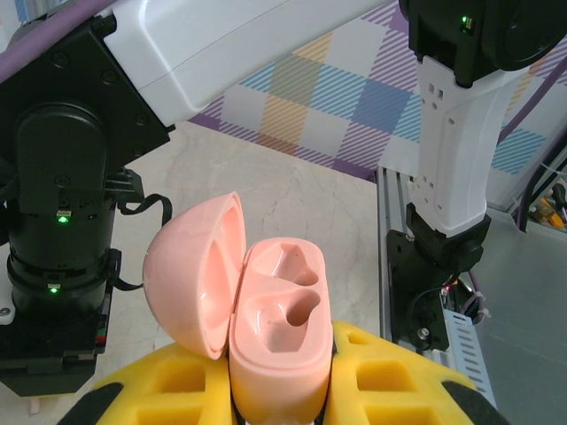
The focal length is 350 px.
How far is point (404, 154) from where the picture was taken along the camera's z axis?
713mm

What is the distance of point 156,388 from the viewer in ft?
0.206

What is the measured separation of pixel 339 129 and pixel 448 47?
0.480 metres

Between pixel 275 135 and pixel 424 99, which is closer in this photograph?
pixel 424 99

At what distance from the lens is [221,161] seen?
610 mm

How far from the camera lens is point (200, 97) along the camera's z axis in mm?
168

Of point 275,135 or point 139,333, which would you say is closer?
point 139,333

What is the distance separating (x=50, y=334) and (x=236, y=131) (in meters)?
0.597

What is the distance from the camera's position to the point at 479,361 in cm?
41.9

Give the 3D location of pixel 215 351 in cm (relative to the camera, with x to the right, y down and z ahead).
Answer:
(-1.1, 2.5, 6.3)

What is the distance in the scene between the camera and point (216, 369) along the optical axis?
6.4 cm

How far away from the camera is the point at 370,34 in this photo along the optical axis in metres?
0.599

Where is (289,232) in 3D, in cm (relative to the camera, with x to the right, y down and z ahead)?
(1.6, 2.8, 51.4)

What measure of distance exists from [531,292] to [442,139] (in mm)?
406

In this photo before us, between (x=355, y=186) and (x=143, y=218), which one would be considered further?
(x=355, y=186)

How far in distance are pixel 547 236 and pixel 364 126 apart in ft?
1.386

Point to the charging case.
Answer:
(275, 346)

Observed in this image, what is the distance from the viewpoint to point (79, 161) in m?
0.156
